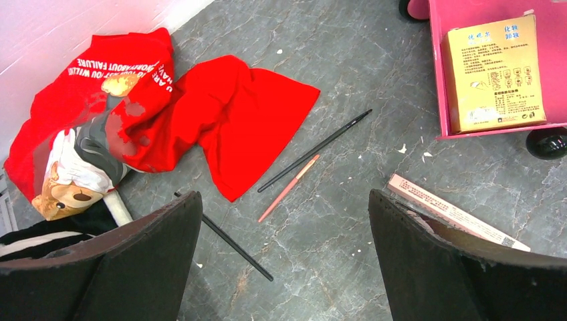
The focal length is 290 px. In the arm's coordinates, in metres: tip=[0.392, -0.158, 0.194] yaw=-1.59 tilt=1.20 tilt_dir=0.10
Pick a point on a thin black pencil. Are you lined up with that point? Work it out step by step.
Thin black pencil: pixel (357, 120)
Going straight down, the gripper lands at: (332, 226)
Error right in the picture ≈ 0.036 m
Error up in the picture ≈ 0.117 m
Picture right, in the arm's axes = (cos(yaw), sin(yaw)) = (cos(-1.59), sin(-1.59)) = (-0.019, -1.000)
Picture up, in the arm's axes = (-sin(yaw), cos(yaw)) = (1.000, -0.019)
Move = error right × picture right + error up × picture up = 0.036 × (-0.019, -1.000) + 0.117 × (1.000, -0.019) = (0.116, -0.038) m
Goal = tip + move = (0.392, -0.158) + (0.116, -0.038) = (0.508, -0.196) m
Distance to move = √(0.116² + (-0.038)²) = 0.122 m
Lined up (within 0.02 m)? 0.122 ≥ 0.02, so no
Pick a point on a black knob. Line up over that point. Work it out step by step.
Black knob: pixel (546, 140)
Going straight down, the gripper lands at: (332, 226)
Error right in the picture ≈ 0.189 m
Error up in the picture ≈ 0.061 m
Picture right, in the arm's axes = (cos(yaw), sin(yaw)) = (cos(-1.59), sin(-1.59)) = (-0.019, -1.000)
Picture up, in the arm's axes = (-sin(yaw), cos(yaw)) = (1.000, -0.019)
Move = error right × picture right + error up × picture up = 0.189 × (-0.019, -1.000) + 0.061 × (1.000, -0.019) = (0.057, -0.190) m
Goal = tip + move = (0.392, -0.158) + (0.057, -0.190) = (0.449, -0.348) m
Distance to move = √(0.057² + (-0.190)²) = 0.198 m
Lined up before the move (within 0.02 m)? 0.198 ≥ 0.02, so no
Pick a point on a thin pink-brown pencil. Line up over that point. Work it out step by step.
Thin pink-brown pencil: pixel (311, 162)
Going straight down, the gripper lands at: (332, 226)
Error right in the picture ≈ -0.018 m
Error up in the picture ≈ 0.072 m
Picture right, in the arm's axes = (cos(yaw), sin(yaw)) = (cos(-1.59), sin(-1.59)) = (-0.019, -1.000)
Picture up, in the arm's axes = (-sin(yaw), cos(yaw)) = (1.000, -0.019)
Move = error right × picture right + error up × picture up = -0.018 × (-0.019, -1.000) + 0.072 × (1.000, -0.019) = (0.072, 0.017) m
Goal = tip + move = (0.392, -0.158) + (0.072, 0.017) = (0.464, -0.141) m
Distance to move = √(0.072² + 0.017²) = 0.074 m
Lined up before the move (within 0.02 m)? 0.074 ≥ 0.02, so no
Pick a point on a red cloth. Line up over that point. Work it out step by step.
Red cloth: pixel (235, 108)
Going straight down, the gripper lands at: (332, 226)
Error right in the picture ≈ -0.115 m
Error up in the picture ≈ 0.149 m
Picture right, in the arm's axes = (cos(yaw), sin(yaw)) = (cos(-1.59), sin(-1.59)) = (-0.019, -1.000)
Picture up, in the arm's axes = (-sin(yaw), cos(yaw)) = (1.000, -0.019)
Move = error right × picture right + error up × picture up = -0.115 × (-0.019, -1.000) + 0.149 × (1.000, -0.019) = (0.151, 0.112) m
Goal = tip + move = (0.392, -0.158) + (0.151, 0.112) = (0.543, -0.046) m
Distance to move = √(0.151² + 0.112²) = 0.188 m
Lined up before the move (within 0.02 m)? 0.188 ≥ 0.02, so no
